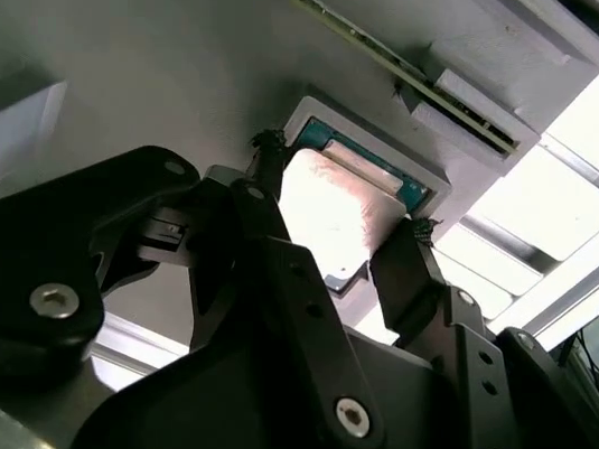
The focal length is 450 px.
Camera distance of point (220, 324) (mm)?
Around 96 millimeters
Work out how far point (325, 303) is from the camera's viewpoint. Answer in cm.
Around 8.2 centimeters
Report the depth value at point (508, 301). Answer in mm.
Around 195 millimeters
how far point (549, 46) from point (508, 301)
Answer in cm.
Around 11.0 centimeters
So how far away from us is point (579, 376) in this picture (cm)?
Around 99.8 centimeters
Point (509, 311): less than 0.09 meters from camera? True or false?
False
